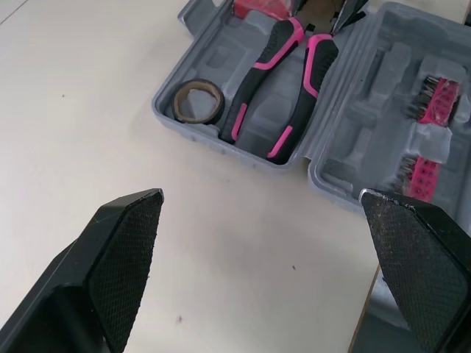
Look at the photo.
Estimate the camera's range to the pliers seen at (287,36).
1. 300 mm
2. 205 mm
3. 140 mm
2
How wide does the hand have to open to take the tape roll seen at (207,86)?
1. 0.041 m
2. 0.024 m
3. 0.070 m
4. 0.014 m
1
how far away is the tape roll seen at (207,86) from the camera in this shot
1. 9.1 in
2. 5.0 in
1
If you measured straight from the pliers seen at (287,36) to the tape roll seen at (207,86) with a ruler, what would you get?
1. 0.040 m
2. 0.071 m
2
